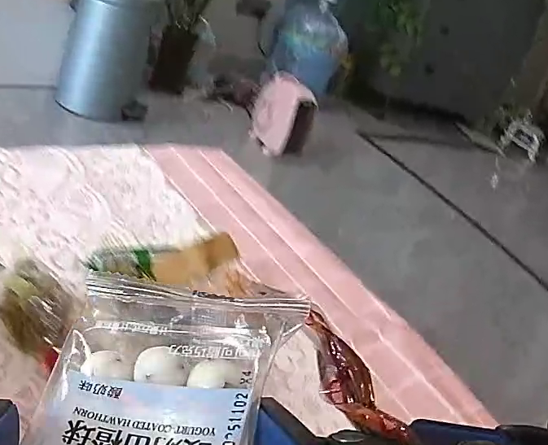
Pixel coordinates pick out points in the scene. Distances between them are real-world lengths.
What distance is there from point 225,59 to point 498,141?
2.126 metres

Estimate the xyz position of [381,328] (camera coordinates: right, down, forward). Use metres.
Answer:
(0.104, 0.097, 0.565)

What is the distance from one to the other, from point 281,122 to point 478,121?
7.189 feet

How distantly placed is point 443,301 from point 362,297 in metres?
1.093

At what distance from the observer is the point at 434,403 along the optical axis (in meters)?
0.494

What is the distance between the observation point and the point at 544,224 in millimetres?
2686

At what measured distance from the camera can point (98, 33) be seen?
161.6cm

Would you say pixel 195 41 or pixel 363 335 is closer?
pixel 363 335

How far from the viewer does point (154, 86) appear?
83.65 inches

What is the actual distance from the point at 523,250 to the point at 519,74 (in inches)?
78.22

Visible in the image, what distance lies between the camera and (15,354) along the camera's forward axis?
14.18 inches

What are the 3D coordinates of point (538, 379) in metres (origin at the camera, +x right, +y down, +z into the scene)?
(0.738, 0.399, 1.504)

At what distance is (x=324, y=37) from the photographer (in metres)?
2.472

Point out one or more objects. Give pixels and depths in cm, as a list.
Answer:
- green pack (31,307): 36.2 cm

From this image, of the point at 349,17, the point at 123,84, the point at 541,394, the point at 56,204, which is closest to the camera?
the point at 56,204

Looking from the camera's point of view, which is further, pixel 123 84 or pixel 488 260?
pixel 488 260

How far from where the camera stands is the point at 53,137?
1.545 meters

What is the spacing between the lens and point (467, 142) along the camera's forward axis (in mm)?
3351
